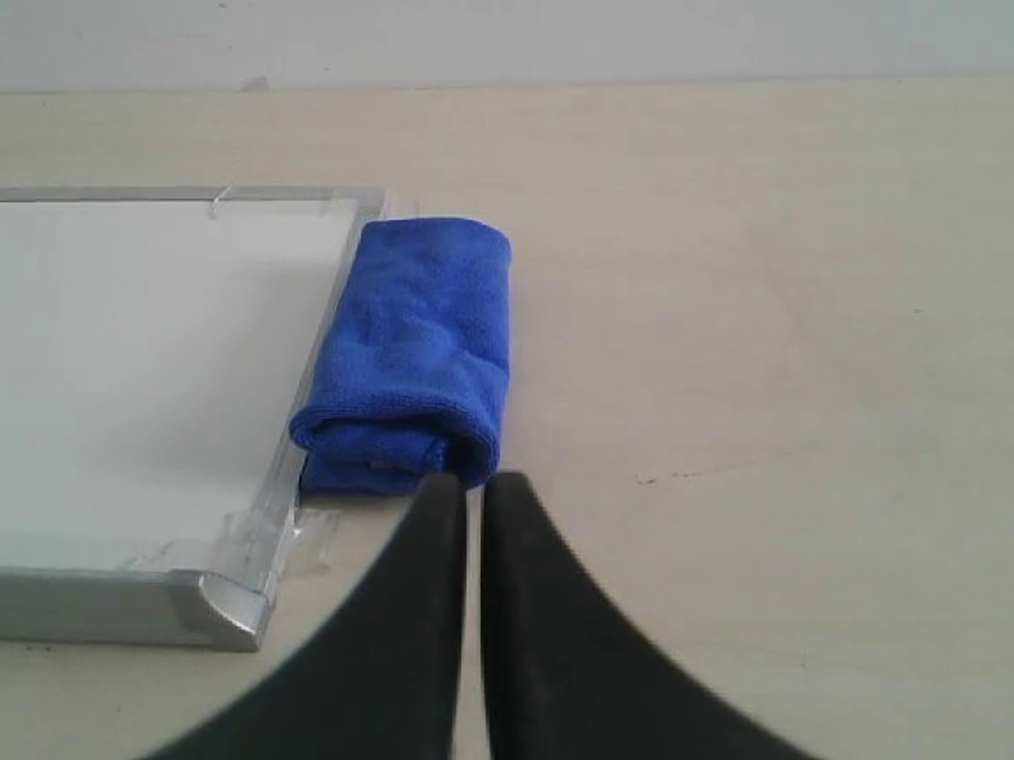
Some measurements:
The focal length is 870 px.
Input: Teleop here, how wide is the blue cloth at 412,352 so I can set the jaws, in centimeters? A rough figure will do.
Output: 8cm
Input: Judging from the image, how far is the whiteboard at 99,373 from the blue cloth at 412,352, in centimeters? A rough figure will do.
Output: 16cm
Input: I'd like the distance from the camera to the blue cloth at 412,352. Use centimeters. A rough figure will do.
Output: 36cm
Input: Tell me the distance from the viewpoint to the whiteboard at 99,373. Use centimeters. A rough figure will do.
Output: 41cm
